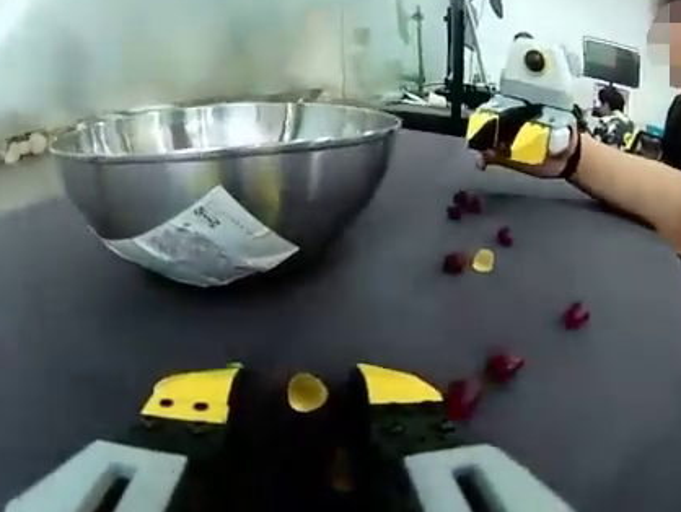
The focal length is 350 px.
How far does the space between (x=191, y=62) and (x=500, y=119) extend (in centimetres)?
53.3

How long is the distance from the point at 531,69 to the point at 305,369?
329 mm

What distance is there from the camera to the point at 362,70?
1151 millimetres

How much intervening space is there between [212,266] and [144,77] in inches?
20.86

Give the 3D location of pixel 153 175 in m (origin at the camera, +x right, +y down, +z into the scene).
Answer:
(-0.060, -0.026, 0.098)

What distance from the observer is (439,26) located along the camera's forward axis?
229.5cm

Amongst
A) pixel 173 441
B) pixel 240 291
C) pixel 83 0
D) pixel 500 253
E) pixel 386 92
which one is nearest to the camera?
pixel 173 441

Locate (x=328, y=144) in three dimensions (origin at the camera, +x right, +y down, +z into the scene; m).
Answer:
(-0.004, -0.038, 0.115)

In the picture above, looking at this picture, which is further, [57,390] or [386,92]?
[386,92]

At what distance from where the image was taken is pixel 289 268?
16.6 centimetres

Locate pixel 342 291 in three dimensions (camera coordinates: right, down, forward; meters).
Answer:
(0.002, 0.020, 0.194)

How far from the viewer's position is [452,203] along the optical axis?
13.14 inches

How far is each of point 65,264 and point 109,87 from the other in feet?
1.34

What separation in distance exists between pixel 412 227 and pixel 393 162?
230 millimetres

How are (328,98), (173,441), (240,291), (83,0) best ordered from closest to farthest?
1. (173,441)
2. (240,291)
3. (83,0)
4. (328,98)

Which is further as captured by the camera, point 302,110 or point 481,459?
point 302,110

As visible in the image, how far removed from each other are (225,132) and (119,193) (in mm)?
156

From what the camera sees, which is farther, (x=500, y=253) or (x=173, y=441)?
(x=500, y=253)

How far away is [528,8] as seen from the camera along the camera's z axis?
8.353ft

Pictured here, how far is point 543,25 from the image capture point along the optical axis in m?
2.55

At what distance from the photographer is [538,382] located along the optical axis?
0.13 m

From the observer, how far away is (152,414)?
7.1cm

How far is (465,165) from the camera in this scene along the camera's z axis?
48.6cm
